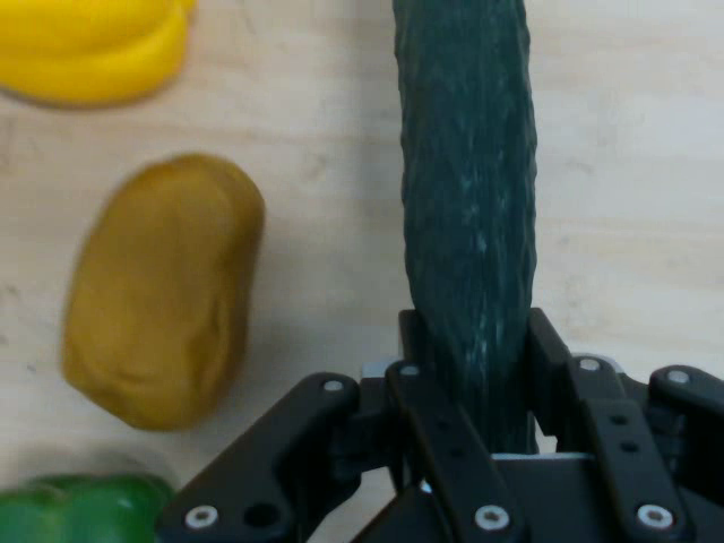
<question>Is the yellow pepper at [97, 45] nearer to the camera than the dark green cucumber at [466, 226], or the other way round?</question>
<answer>dark green cucumber</answer>
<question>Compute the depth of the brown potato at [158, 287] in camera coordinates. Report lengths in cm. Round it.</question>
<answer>22</answer>
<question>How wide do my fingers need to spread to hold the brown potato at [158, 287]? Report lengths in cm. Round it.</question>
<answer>6</answer>
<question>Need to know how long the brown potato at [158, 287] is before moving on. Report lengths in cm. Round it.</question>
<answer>9</answer>
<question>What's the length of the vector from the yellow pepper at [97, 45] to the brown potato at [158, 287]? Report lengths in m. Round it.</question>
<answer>0.09</answer>
